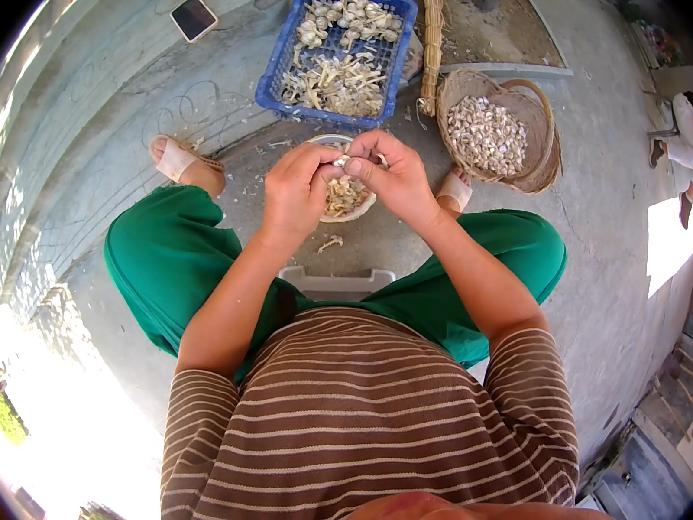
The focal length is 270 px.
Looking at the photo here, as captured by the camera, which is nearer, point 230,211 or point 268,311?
point 268,311

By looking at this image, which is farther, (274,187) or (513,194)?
(513,194)

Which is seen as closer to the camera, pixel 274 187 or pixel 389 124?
pixel 274 187

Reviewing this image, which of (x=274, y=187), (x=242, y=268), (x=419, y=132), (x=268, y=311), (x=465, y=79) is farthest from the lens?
(x=419, y=132)

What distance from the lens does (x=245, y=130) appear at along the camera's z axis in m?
0.576

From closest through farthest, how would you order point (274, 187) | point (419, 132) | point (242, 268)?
point (274, 187), point (242, 268), point (419, 132)

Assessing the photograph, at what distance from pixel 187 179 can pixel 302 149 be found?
1.586 feet

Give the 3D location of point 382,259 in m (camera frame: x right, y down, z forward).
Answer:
(0.114, -0.001, 0.836)

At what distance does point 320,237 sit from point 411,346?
564mm

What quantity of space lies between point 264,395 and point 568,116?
1.357m

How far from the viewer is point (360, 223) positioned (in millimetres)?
807

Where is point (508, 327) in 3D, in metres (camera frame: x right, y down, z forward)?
(0.213, 0.087, 0.297)

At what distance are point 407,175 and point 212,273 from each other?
0.271 m

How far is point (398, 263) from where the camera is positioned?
84.1 cm

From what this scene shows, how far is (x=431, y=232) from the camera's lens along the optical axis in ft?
0.964

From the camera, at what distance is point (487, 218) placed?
40.4cm

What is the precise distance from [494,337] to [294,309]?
0.310 m

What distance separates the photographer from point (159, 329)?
0.955 feet

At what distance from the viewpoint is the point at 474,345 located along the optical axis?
0.403 metres

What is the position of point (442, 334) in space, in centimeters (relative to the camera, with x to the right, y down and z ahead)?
(15.8, 12.2, 41.0)

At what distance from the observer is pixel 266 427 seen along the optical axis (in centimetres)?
18.7

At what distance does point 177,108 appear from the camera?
1.795 feet

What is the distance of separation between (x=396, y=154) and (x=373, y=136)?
0.031 m
